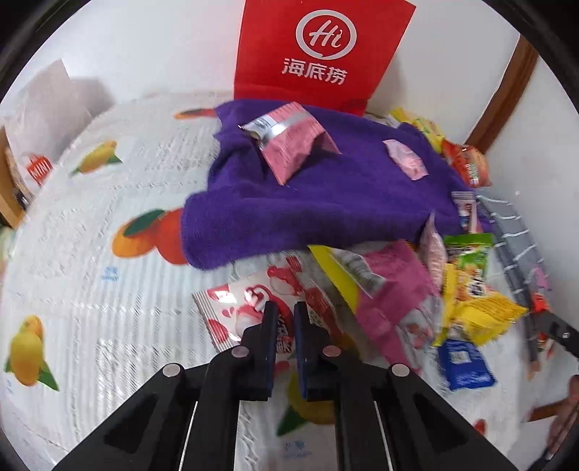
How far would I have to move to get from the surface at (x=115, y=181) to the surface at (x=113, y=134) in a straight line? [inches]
Somewhere around 5.3 in.
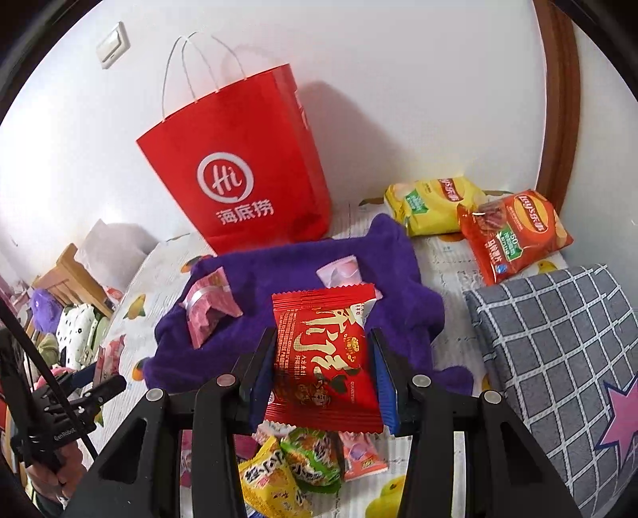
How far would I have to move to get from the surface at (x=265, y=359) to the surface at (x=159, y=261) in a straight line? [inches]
Somewhere around 21.8 in.
